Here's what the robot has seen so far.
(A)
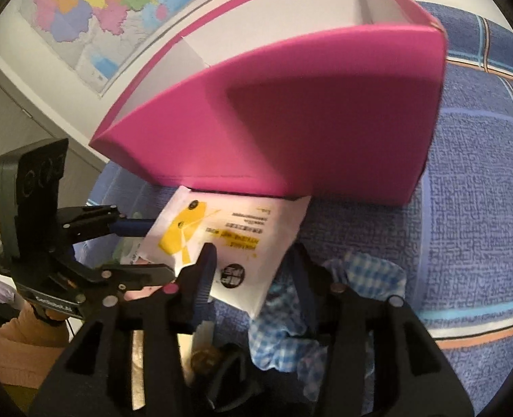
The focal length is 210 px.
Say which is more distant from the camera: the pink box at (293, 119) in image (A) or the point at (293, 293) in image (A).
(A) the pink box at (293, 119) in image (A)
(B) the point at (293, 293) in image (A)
(B)
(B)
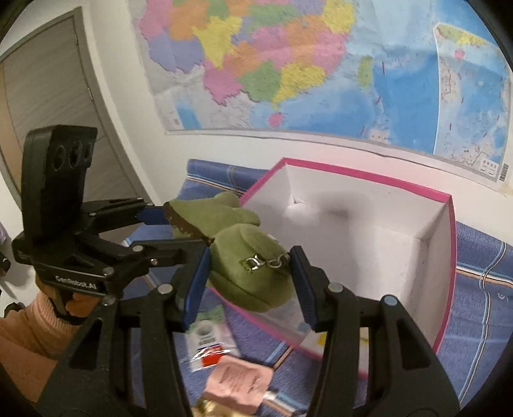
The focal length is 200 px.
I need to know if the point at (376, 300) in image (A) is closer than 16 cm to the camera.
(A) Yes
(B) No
(A)
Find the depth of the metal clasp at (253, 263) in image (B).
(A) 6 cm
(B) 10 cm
(B)
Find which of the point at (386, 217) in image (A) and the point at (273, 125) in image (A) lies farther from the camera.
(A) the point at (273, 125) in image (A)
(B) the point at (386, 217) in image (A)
(B)
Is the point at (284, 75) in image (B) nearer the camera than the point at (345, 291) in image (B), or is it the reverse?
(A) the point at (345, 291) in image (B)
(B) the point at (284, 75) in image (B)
(A)
